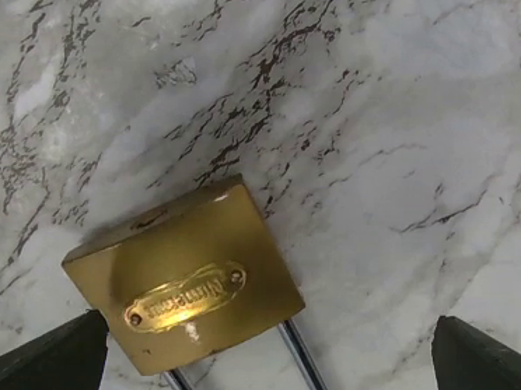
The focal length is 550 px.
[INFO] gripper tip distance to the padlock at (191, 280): 1.0in
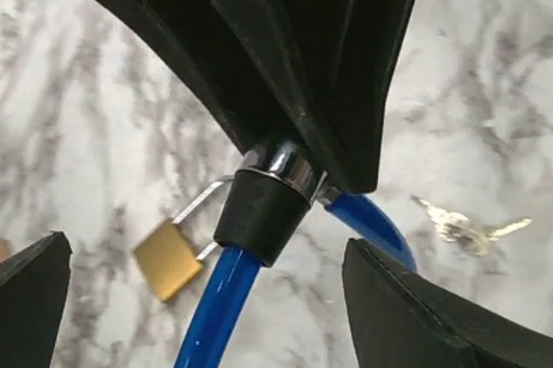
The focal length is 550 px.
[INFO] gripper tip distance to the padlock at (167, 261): 12.1in
